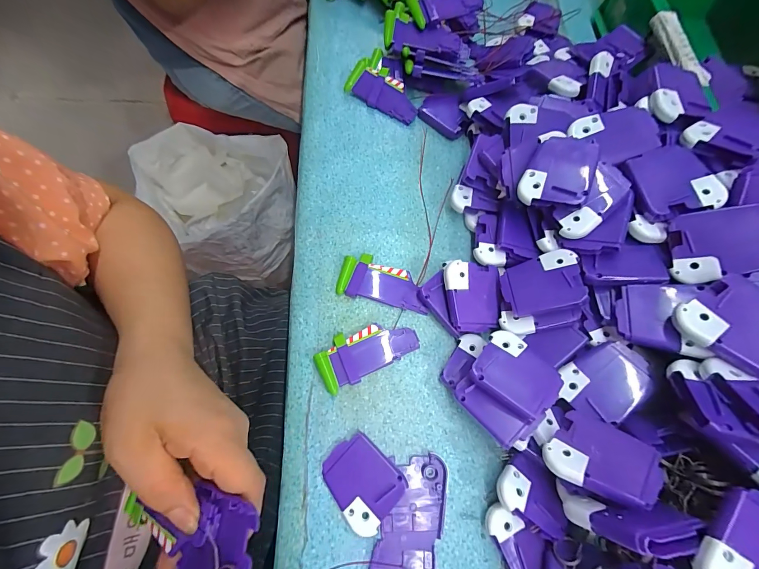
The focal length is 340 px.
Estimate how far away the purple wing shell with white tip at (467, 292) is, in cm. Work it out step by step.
Edge pixels: (471, 262), (471, 333)
Actual span ≈ 6.3 cm
Span in the image = 333 - 262 = 71 px
Depth = focal length * actual span / span in the image = 340 * 6.3 / 71 = 30.2 cm
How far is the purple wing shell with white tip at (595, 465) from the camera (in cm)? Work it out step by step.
Edge pixels: (543, 445), (657, 499)
Actual span ≈ 8.6 cm
Span in the image = sqrt((657 - 543)^2 + (499 - 445)^2) = 126 px
Depth = focal length * actual span / span in the image = 340 * 8.6 / 126 = 23.2 cm
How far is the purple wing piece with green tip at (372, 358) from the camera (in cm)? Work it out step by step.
Edge pixels: (321, 379), (411, 328)
Actual span ≈ 9.2 cm
Span in the image = sqrt((411 - 321)^2 + (379 - 328)^2) = 103 px
Depth = focal length * actual span / span in the image = 340 * 9.2 / 103 = 30.4 cm
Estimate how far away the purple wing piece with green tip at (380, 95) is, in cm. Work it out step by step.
Edge pixels: (350, 74), (417, 114)
Actual span ≈ 9.0 cm
Span in the image = sqrt((417 - 350)^2 + (114 - 74)^2) = 78 px
Depth = focal length * actual span / span in the image = 340 * 9.0 / 78 = 39.2 cm
